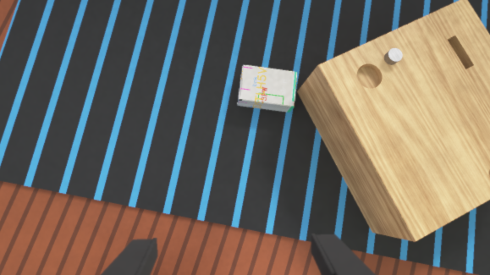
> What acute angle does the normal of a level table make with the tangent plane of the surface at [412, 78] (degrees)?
Roughly 90°
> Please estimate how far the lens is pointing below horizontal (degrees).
Roughly 79°
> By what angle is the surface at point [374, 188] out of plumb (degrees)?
Roughly 0°
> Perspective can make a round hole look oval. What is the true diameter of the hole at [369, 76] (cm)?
Roughly 2 cm
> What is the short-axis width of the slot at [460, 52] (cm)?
Roughly 1 cm
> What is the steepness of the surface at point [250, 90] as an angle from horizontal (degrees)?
Roughly 0°
